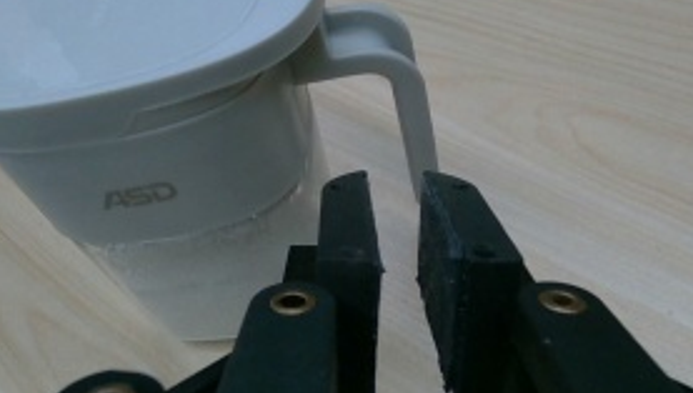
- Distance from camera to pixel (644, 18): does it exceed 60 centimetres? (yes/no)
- no
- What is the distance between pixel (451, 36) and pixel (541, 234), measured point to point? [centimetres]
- about 12.4 centimetres
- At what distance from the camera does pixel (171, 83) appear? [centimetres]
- about 10.2 centimetres
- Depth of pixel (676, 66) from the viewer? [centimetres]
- about 24.2 centimetres
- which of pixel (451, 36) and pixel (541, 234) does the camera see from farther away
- pixel (451, 36)
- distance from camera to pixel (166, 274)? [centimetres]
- about 14.8 centimetres
